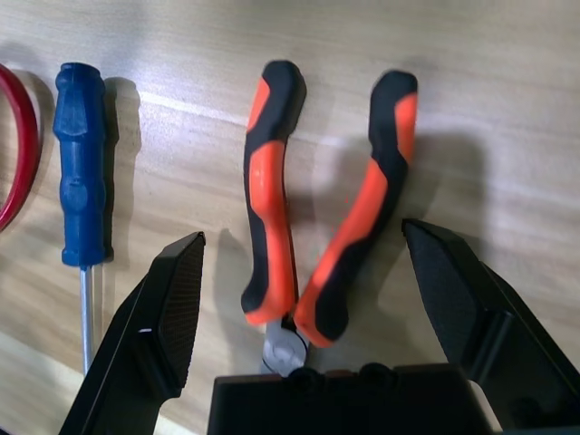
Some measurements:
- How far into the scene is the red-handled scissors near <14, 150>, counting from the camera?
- 17.1 cm.
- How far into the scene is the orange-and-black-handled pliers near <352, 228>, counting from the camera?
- 11.2 cm.
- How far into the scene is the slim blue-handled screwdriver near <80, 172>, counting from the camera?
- 14.2 cm.
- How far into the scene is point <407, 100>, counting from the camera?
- 10.3 cm.
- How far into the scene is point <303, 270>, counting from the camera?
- 13.1 cm.
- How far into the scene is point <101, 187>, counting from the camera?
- 14.9 cm.
